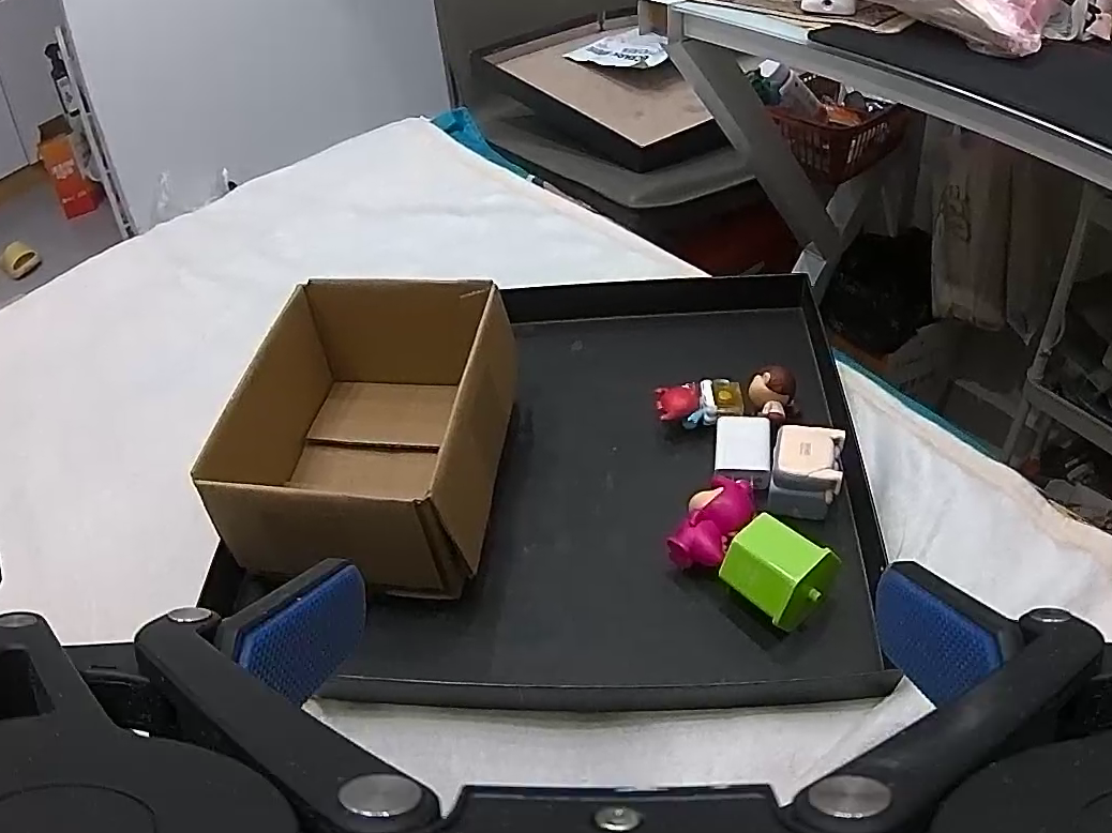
Looking through the camera, the empty cardboard box is about 544mm away.
Between the framed board and the green block at pixel (780, 570), the object deeper in the scene is the framed board.
The green block at pixel (780, 570) is roughly 62mm across.
The Euclidean distance from the grey-white block at pixel (800, 501) to the empty cardboard box at pixel (371, 450) measures 295mm.
The depth of the black tray is 434mm.
